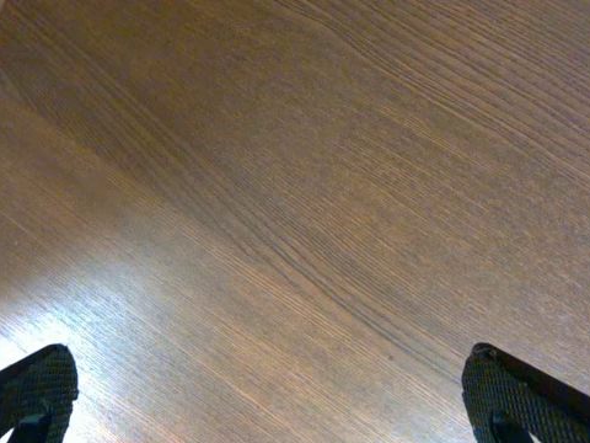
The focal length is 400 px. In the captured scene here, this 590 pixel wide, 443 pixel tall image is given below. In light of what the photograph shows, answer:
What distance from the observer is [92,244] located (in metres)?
0.34

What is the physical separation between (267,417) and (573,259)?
25.8 cm

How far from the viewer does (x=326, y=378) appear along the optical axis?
31.7 centimetres

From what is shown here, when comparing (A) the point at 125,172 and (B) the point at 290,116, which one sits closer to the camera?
(B) the point at 290,116

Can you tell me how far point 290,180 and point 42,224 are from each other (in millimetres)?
229

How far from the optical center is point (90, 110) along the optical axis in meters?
0.33

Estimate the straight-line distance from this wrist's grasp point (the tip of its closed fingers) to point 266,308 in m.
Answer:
0.23

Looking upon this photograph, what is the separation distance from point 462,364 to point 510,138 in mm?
166

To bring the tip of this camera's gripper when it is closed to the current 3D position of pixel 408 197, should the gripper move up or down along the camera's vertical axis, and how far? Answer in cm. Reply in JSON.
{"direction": "up", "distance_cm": 5.2}

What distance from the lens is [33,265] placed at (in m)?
0.35

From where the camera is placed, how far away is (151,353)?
1.111 ft

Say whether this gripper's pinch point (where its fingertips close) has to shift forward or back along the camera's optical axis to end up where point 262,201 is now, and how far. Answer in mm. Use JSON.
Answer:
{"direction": "forward", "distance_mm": 217}

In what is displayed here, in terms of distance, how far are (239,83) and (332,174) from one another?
0.10m

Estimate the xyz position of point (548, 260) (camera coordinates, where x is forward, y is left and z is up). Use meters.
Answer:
(0.285, -0.176, -0.027)

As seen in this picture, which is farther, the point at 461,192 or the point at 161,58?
the point at 161,58

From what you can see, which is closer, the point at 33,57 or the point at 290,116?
the point at 290,116

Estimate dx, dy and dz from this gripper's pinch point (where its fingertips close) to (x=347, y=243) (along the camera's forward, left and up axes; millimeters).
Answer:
(210, -45, 18)

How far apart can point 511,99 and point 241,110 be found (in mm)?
193

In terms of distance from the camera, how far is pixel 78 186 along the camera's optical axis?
1.102ft

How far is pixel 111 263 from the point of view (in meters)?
0.34

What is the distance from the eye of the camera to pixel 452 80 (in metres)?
0.28

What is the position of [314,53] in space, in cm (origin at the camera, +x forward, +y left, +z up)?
(29.7, -1.4, 12.5)

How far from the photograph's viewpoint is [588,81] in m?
0.27

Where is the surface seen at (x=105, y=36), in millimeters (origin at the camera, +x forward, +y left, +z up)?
(321, 158, 153)

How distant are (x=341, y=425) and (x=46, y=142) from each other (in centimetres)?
34.5
